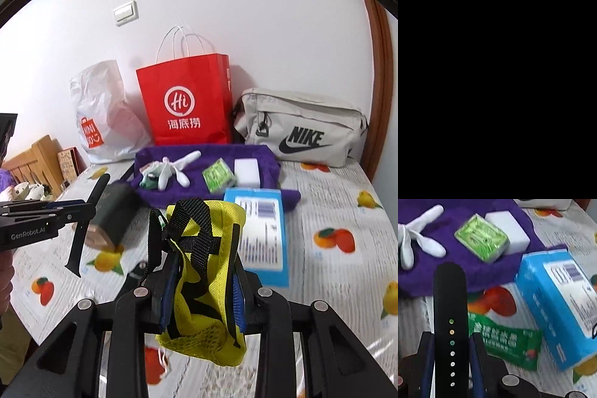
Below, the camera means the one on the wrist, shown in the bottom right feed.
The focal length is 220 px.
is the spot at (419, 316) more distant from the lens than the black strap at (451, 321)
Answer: yes
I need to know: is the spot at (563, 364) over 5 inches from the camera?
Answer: yes
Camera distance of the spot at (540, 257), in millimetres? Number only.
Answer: 298
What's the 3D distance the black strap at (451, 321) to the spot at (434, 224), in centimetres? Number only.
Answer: 30.2
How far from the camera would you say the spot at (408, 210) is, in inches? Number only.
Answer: 14.2
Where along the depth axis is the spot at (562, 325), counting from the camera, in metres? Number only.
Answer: 0.254
